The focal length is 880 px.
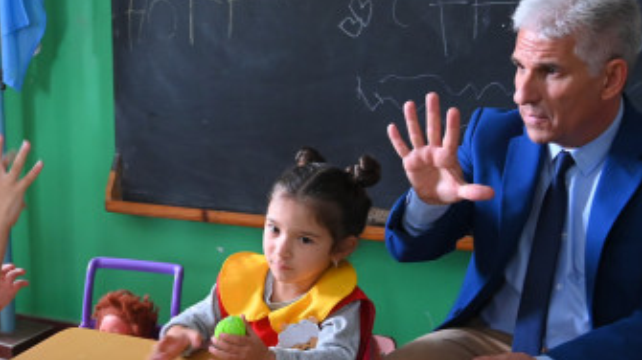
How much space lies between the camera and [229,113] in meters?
3.25

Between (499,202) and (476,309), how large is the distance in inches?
11.5

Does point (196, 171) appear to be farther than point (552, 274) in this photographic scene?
Yes

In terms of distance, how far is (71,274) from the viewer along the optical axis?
3684mm

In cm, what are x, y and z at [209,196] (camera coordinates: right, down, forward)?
(-42, 6, 332)

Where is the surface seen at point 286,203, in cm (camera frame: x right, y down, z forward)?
(-7, 5, 176)

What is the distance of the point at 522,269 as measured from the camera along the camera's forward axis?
7.28 ft

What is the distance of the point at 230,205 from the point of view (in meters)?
3.30

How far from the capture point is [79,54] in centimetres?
347

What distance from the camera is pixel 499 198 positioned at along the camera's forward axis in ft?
7.26

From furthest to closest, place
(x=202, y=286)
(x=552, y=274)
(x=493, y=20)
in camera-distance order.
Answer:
(x=202, y=286)
(x=493, y=20)
(x=552, y=274)

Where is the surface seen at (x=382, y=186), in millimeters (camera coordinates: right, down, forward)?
(205, 27, 3114)

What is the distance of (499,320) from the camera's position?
7.50ft

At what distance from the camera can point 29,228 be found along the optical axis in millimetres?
3704

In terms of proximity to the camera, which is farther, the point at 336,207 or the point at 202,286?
the point at 202,286

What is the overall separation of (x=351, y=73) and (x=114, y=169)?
1027mm

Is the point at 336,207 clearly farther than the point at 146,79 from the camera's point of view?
No

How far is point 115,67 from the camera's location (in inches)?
132

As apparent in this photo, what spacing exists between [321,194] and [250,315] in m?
0.28

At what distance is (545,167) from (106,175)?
193 cm

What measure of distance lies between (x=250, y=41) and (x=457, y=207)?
1.25m

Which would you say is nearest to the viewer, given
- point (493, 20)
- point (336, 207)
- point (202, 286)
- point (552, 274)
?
point (336, 207)

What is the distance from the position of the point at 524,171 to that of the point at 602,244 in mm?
252
